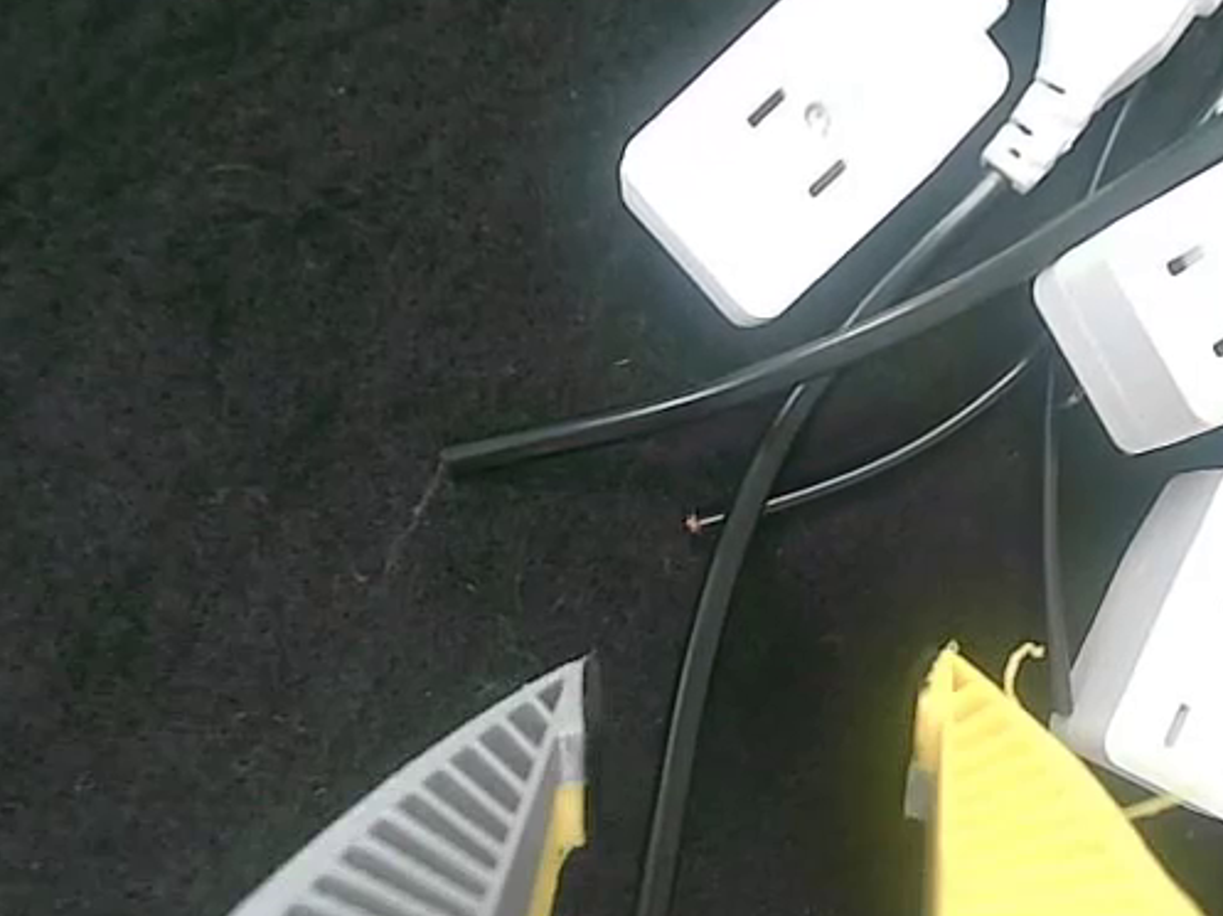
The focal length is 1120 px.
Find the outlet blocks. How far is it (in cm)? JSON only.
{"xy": [850, 99], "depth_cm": 14.3}
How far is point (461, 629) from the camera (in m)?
0.165
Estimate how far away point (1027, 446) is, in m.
0.174
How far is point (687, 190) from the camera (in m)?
0.143
